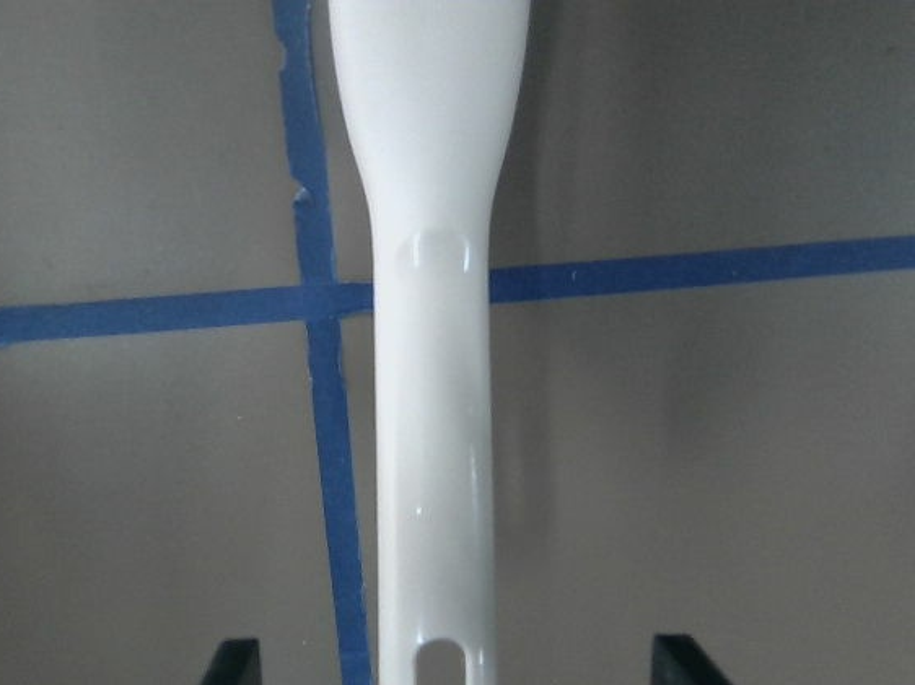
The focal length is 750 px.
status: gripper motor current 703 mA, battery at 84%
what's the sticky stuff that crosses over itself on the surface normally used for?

it looks like masking tape, which is normally used for marking lines or covering edges when painting.

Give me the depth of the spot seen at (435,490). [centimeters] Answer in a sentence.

From the lens, the spot seen at (435,490) is about 14.6cm away.

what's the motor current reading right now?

703 mA

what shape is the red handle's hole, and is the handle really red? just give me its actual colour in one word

white

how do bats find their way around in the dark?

most bats use echolocation, making high-pitched calls and listening for the echoes.

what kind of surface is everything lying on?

it's a plain, flat grey surface.

